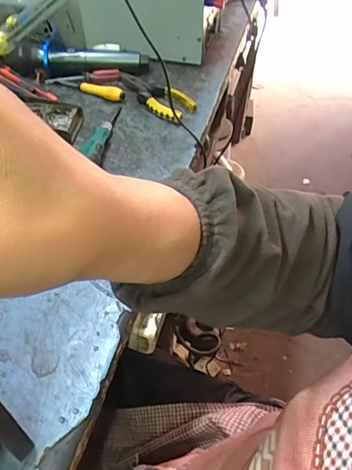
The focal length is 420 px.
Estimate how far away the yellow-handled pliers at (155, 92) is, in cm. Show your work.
Edge pixels: (120, 79), (196, 110)
Real span across the line of sight: about 12.8 cm
Span in pixels = sqrt((196 - 120)^2 + (110 - 79)^2) = 82 px
Depth = focal length * real span / span in pixels = 420 * 12.8 / 82 = 65.6 cm
